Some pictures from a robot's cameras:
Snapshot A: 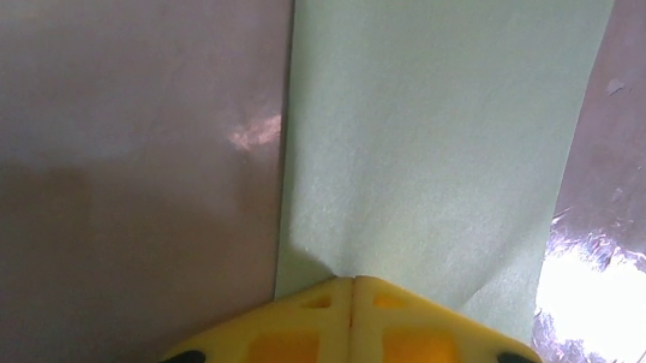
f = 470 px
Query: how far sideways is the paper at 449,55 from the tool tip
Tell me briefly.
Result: 0.7 inches to the right, more or less.
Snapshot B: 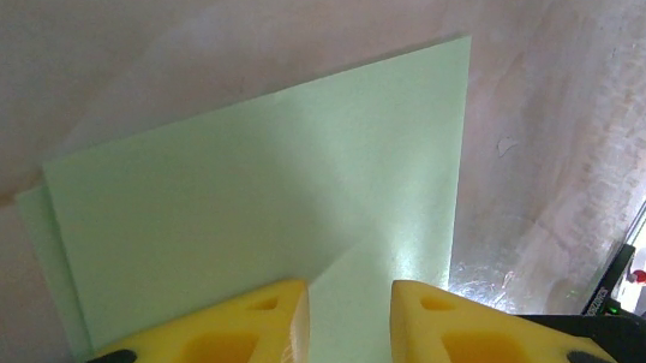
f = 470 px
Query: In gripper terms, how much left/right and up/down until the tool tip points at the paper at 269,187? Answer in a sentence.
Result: Move the gripper 0.5 inches to the left and 1.1 inches up.
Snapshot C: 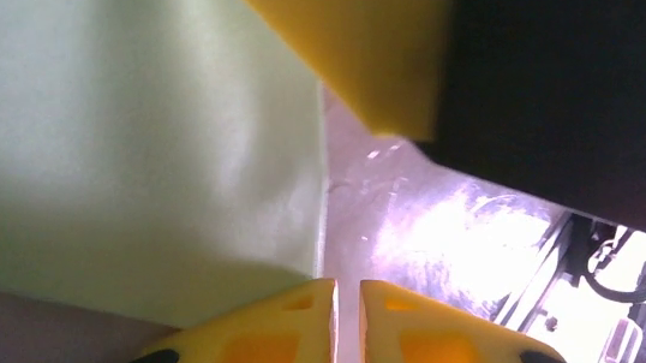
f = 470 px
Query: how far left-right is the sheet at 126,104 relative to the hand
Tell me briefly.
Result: From here, 1.1 inches to the left.
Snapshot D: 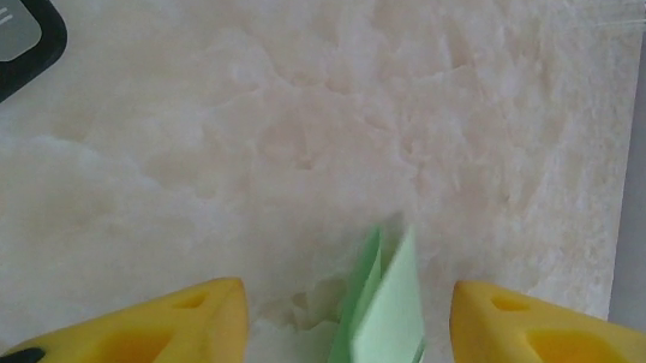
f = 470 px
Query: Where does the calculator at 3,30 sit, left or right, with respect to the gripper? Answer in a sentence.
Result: That's left.
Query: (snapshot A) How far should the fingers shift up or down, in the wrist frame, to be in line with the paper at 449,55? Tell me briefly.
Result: 1.8 inches up in the tool frame.
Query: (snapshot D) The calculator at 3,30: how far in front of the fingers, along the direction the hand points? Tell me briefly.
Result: Looks like 2.5 inches.
